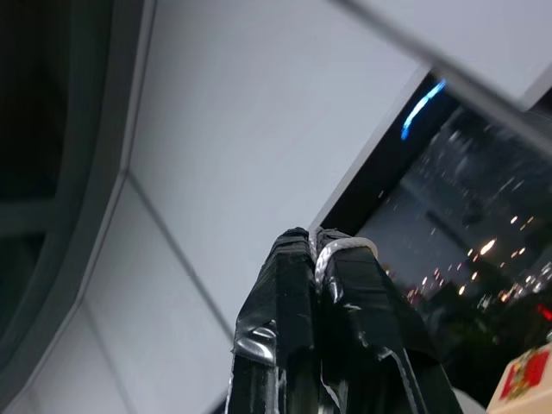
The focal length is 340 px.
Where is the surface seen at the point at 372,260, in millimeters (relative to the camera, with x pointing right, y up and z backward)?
(21, -11, -71)

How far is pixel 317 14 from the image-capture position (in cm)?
83.4

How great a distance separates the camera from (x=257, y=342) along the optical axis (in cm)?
5.8

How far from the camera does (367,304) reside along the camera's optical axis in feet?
0.198

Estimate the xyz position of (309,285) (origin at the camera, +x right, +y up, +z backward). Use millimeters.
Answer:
(7, -15, -66)

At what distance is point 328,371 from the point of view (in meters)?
0.064

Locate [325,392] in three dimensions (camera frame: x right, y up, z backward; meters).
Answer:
(0.010, -0.035, -0.064)

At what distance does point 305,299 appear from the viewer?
0.062 m

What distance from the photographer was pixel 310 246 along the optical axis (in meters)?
0.079

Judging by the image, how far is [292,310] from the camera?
6.0 cm

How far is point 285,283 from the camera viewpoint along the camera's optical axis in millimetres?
65

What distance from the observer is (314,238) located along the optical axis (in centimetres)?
8.1
